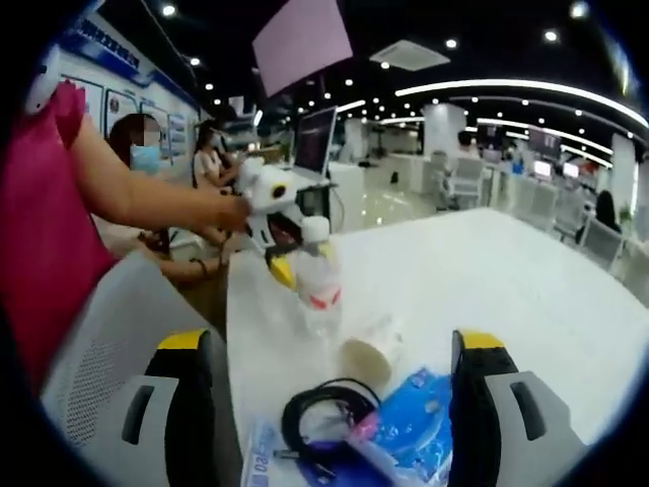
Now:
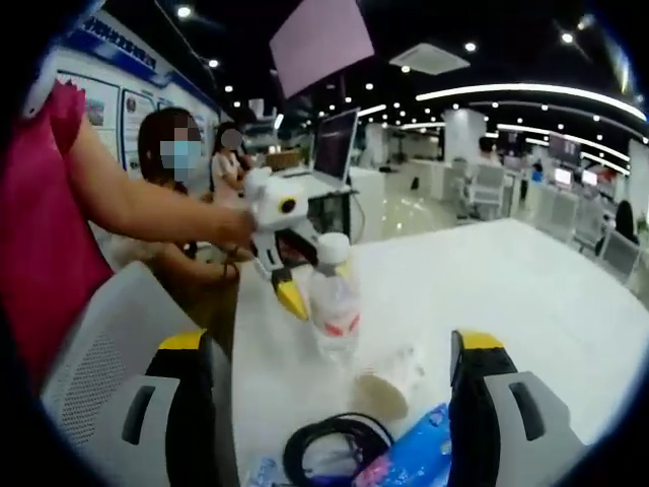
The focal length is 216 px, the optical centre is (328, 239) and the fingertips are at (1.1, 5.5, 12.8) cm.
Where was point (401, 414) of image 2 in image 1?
[384, 377]
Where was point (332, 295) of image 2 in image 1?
[316, 272]
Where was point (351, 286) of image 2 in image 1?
[333, 266]
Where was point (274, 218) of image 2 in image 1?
[266, 203]
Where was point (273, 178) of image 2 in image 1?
[266, 167]
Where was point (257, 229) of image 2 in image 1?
[251, 213]
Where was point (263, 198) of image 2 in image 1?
[257, 184]
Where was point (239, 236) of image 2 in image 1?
[236, 220]
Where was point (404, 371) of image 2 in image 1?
[383, 337]
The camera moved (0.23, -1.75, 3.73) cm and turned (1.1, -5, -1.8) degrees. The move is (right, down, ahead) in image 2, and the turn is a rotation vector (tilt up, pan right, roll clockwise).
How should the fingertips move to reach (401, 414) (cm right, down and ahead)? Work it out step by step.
In image 1: (384, 377)
Lens distortion: too large to triangulate
Depth by eye ≈ 15.4 cm
Right of the camera ≈ 7.2 cm
Down from the camera ≈ 17.5 cm
From the fingertips = (right, down, depth) - fingertips = (7.2, 17.5, 15.4) - (1.1, 5.5, 12.8) = (6.1, 12.0, 2.6) cm
Between the fingers? no
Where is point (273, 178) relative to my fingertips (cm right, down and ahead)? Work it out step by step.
In image 1: (266, 167)
Lens distortion: too large to triangulate
Depth by eye ≈ 26.9 cm
Right of the camera ≈ -7.3 cm
Down from the camera ≈ -8.1 cm
From the fingertips = (right, down, depth) - fingertips = (-7.3, -8.1, 26.9) - (1.1, 5.5, 12.8) = (-8.4, -13.6, 14.1) cm
Between the fingers? no
